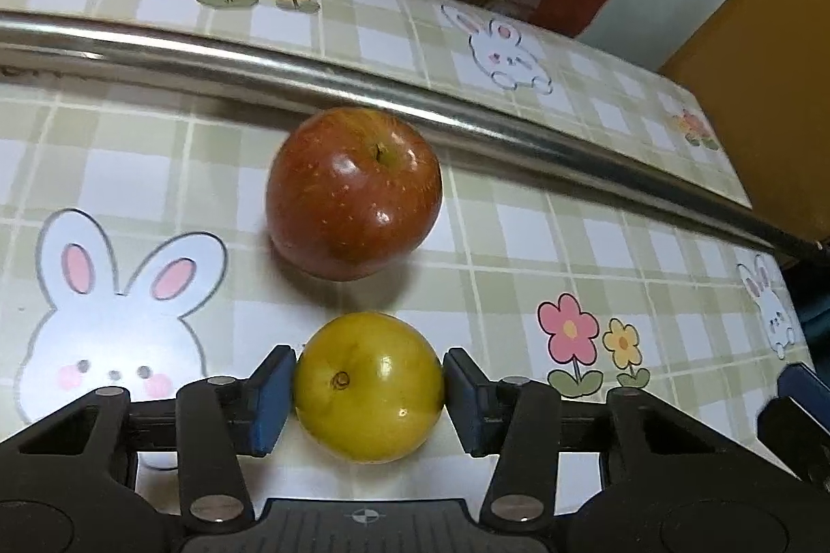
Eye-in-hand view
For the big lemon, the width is 4.2cm.
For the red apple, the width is 6.2cm.
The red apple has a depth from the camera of 16.6cm.
